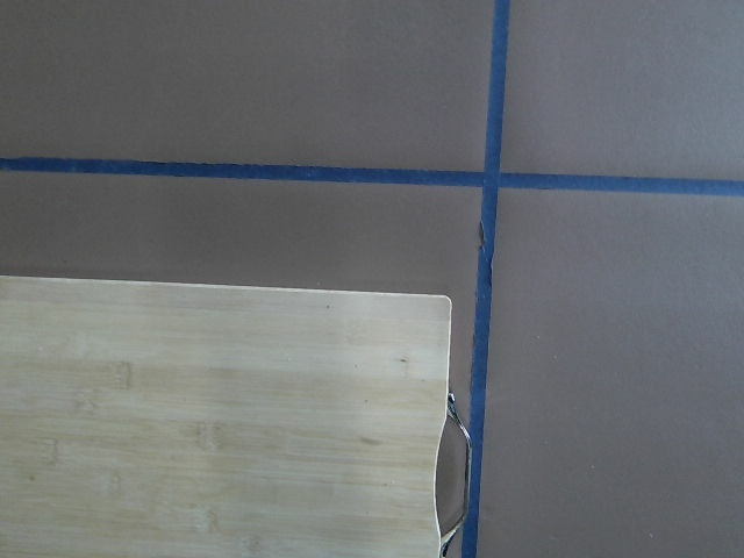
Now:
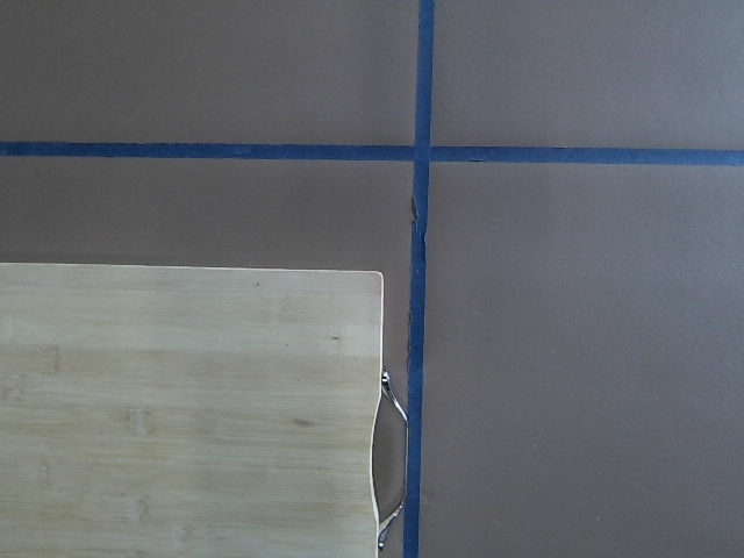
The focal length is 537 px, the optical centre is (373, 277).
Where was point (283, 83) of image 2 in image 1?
[353, 105]
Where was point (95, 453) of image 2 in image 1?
[167, 466]
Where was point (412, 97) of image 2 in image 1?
[482, 122]
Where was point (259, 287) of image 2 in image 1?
[329, 309]
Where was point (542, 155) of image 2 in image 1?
[610, 184]
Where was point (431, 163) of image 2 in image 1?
[500, 189]
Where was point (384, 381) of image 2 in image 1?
[449, 403]
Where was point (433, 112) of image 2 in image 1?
[503, 138]
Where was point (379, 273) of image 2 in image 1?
[448, 298]
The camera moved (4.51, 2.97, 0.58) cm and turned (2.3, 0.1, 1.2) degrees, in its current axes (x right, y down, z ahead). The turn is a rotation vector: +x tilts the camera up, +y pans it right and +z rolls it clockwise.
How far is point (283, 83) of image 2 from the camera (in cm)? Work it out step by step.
In image 1: (353, 105)
Lens distortion: small
Corrected for the turn = (353, 105) rotated by (-2.3, -0.1, -1.2) degrees = (349, 129)
Shift in x = 349 - 283 = 66 px
Pixels from centre = 349 - 373 = -24 px
Depth = (focal length * move right - pixels from centre * move ahead) / shift = (537 * 4.51 - (-24) * 0.58) / 66 = (2421.87 - (-13.92)) / 66 = 2435.79 / 66 = 36.9 cm
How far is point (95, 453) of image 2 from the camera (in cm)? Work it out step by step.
In image 1: (167, 466)
Lens distortion: small
Corrected for the turn = (167, 466) rotated by (-2.3, -0.1, -1.2) degrees = (167, 495)
Shift in x = 167 - 95 = 72 px
Pixels from centre = 167 - 373 = -206 px
Depth = (focal length * move right - pixels from centre * move ahead) / shift = (537 * 4.51 - (-206) * 0.58) / 72 = (2421.87 - (-119.48)) / 72 = 2541.35 / 72 = 35.3 cm
